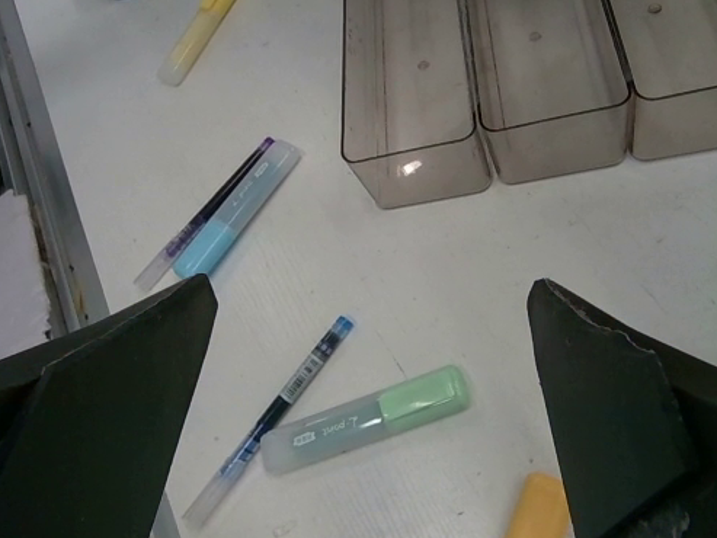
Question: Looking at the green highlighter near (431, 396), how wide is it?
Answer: 24 mm

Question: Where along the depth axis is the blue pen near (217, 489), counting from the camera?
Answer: 322 mm

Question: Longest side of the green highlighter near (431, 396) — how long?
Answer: 122 mm

